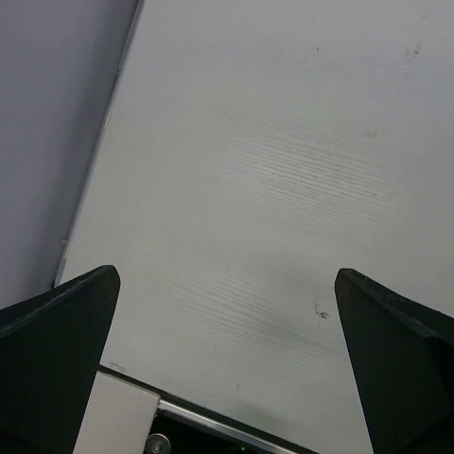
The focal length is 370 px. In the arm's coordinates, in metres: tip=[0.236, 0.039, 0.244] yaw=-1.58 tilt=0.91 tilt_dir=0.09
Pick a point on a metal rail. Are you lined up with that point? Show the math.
Metal rail: pixel (211, 422)
Going straight down, the gripper lands at: (262, 254)
Gap right in the image ≈ -0.054 m
Gap up in the image ≈ -0.181 m
Image right, in the arm's axes = (cos(yaw), sin(yaw)) = (cos(-1.58), sin(-1.58)) = (-0.009, -1.000)
Image up, in the arm's axes = (-sin(yaw), cos(yaw)) = (1.000, -0.009)
Move = gap right * image right + gap up * image up = -0.054 * (-0.009, -1.000) + (-0.181) * (1.000, -0.009) = (-0.181, 0.056) m
Goal = tip + move = (0.236, 0.039) + (-0.181, 0.056) = (0.055, 0.095) m
Length of the move = sqrt((-0.181)^2 + 0.056^2) = 0.189 m
Lined up (within 0.02 m)? 0.189 >= 0.02, so no
